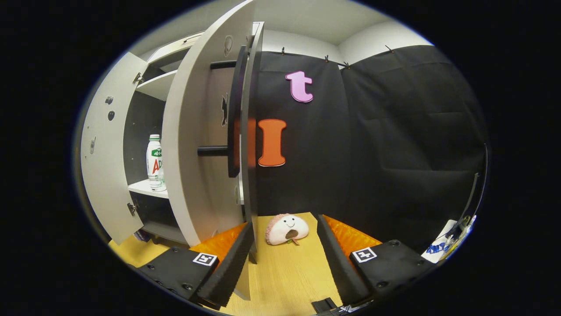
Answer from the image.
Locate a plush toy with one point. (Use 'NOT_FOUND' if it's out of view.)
x=287, y=229

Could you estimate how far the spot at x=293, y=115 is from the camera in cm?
91.0 cm.

